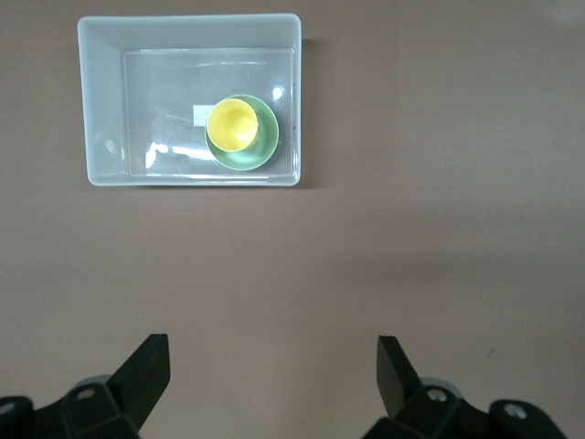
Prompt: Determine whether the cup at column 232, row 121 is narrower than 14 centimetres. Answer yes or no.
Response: yes

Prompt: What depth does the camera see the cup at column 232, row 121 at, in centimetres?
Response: roughly 54.5 centimetres

